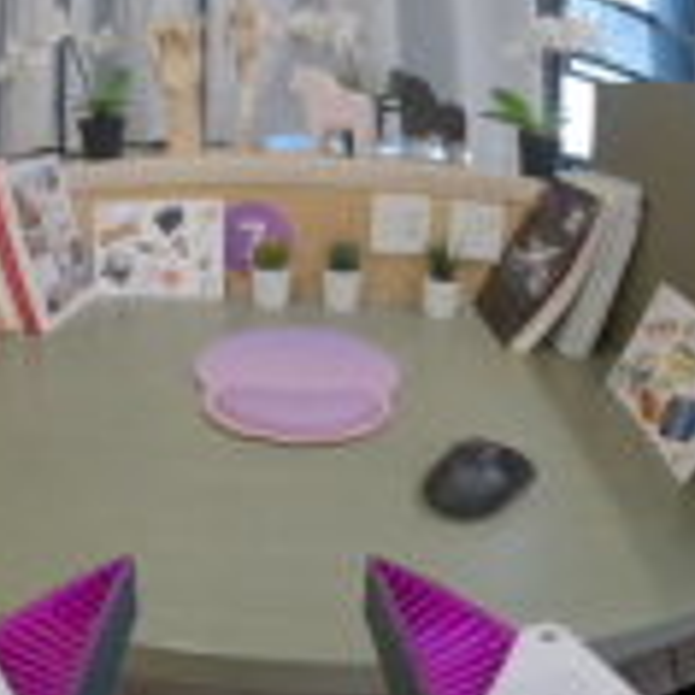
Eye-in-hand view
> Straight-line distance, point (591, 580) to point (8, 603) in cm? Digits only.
41.4
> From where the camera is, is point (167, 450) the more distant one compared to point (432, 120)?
no
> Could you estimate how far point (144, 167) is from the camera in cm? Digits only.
70.4
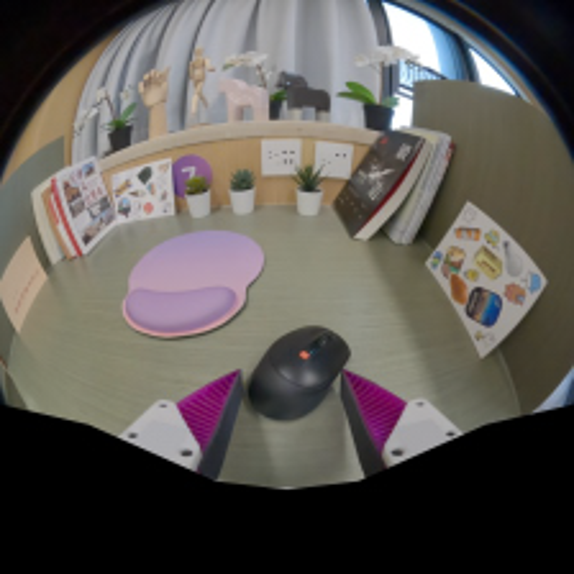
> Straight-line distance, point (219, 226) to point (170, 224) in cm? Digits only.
13.6
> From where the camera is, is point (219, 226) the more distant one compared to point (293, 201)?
no
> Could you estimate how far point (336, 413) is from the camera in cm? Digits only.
17.6
